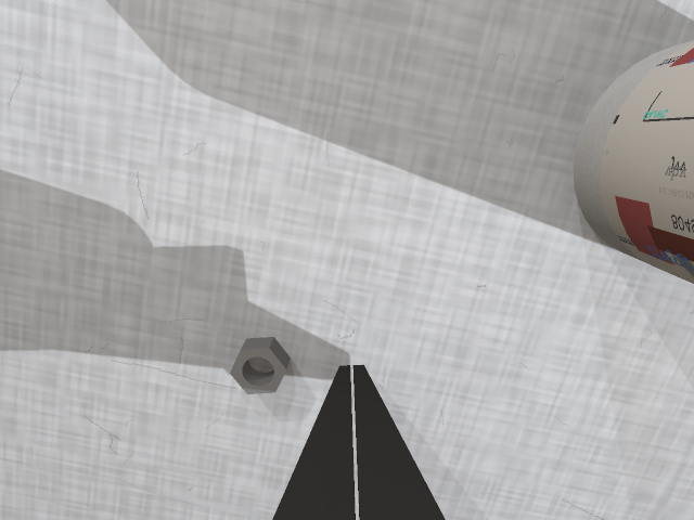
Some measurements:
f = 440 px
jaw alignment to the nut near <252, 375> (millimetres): 33 left, then 0 up
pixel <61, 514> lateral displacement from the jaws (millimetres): 111 left
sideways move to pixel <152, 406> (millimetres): 70 left
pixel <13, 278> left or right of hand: left
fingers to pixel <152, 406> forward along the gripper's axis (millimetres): 6
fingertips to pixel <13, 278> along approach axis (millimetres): 7
